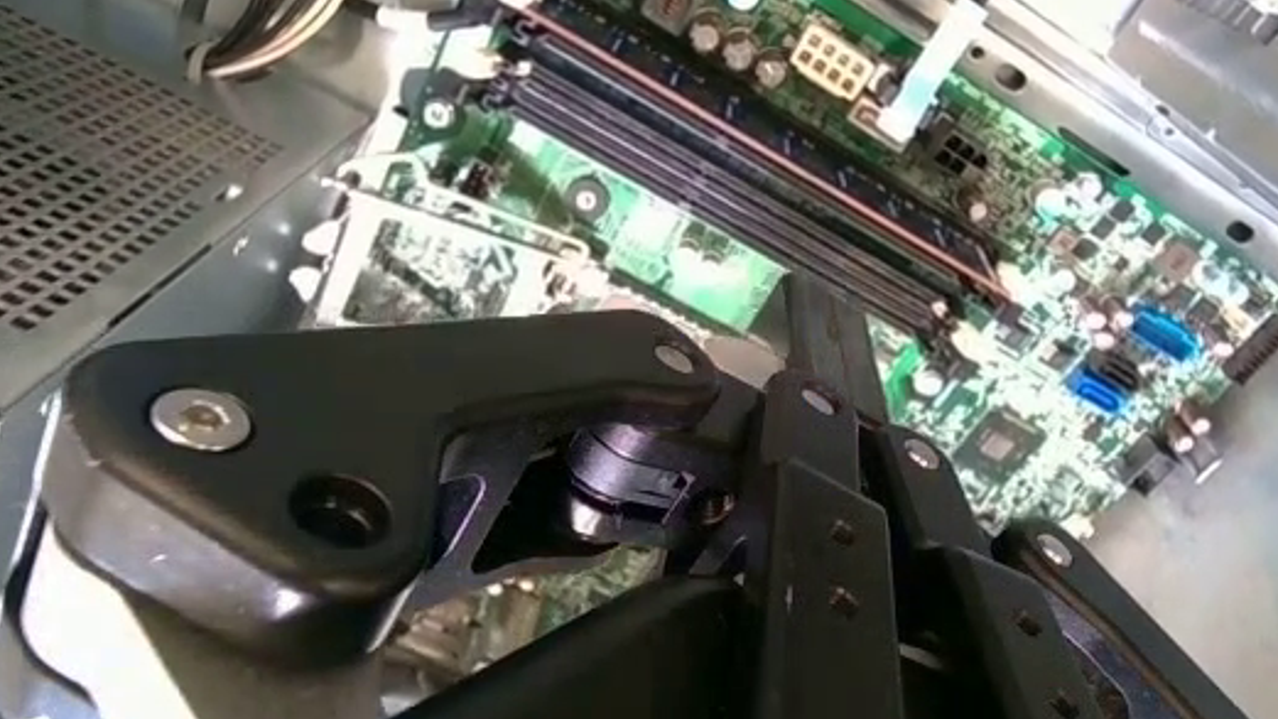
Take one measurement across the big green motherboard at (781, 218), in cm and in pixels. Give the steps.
Physical size: about 24.0 cm
Edges: (438, 59), (1208, 417)
Apparent size = sqrt((1208 - 438)^2 + (417 - 59)^2) = 849 px
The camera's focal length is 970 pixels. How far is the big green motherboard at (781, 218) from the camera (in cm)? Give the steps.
Distance from the camera = focal length * physical size / apparent size = 970 * 24.0 / 849 = 27.4 cm
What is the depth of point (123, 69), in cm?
21.7
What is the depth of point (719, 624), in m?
0.08
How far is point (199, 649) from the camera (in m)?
0.07
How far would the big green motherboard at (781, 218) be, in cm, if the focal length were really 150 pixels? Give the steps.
Distance from the camera = focal length * physical size / apparent size = 150 * 24.0 / 849 = 4.2 cm
